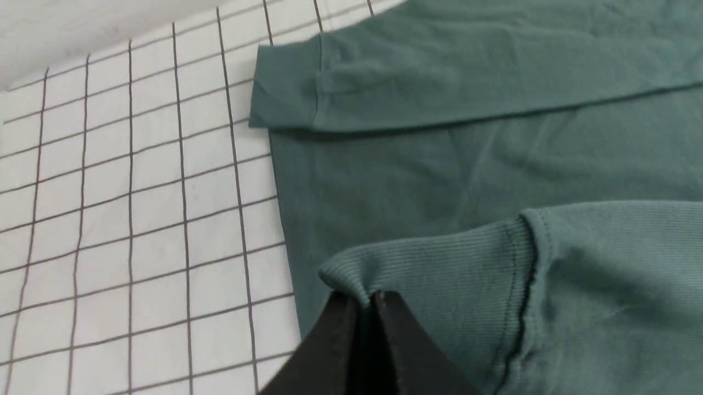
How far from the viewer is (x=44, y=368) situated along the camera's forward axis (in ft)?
1.22

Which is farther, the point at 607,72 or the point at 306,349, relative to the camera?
the point at 607,72

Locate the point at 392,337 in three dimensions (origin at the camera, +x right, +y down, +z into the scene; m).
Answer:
(0.007, 0.025, 0.092)

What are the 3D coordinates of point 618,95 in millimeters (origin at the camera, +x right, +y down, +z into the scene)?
(188, -77, 354)

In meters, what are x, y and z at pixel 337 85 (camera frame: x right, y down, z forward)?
(-0.014, -0.098, 0.410)

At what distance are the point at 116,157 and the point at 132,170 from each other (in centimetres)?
2.7

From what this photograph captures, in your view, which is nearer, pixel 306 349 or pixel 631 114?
pixel 306 349

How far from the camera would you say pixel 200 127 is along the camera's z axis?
430mm

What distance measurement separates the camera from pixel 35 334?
1.264 feet

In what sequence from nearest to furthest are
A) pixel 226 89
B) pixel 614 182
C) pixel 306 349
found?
pixel 306 349 → pixel 614 182 → pixel 226 89

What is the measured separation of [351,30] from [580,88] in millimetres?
193

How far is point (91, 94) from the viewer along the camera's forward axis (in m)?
0.47

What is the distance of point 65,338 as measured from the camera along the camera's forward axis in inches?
14.86

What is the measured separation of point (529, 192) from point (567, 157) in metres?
0.04

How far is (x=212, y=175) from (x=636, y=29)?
1.141 ft

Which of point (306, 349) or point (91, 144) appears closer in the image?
point (306, 349)

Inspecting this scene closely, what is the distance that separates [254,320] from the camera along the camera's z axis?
0.35m

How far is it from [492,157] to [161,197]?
0.26m

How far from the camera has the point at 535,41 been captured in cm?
39.0

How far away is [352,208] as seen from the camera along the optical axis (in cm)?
36.9

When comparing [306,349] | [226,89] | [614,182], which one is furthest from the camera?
[226,89]

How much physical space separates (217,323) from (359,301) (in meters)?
0.28

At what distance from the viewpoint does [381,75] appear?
0.41 metres
